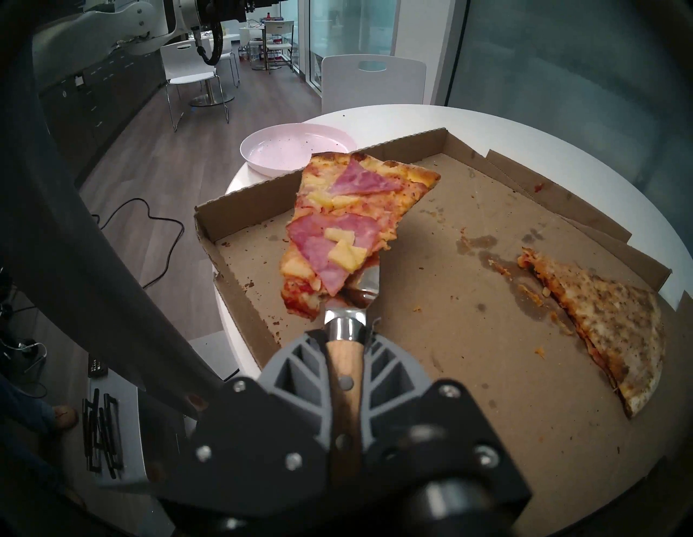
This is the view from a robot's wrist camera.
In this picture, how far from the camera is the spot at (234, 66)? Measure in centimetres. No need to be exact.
approximately 391 cm
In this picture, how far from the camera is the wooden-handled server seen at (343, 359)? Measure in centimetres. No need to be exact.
approximately 11 cm
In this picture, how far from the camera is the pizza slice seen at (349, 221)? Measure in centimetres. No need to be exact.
approximately 15 cm
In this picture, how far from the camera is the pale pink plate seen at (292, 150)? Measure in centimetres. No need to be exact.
approximately 44 cm
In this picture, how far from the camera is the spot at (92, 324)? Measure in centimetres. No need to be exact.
approximately 27 cm
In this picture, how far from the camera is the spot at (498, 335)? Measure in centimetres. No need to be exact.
approximately 22 cm
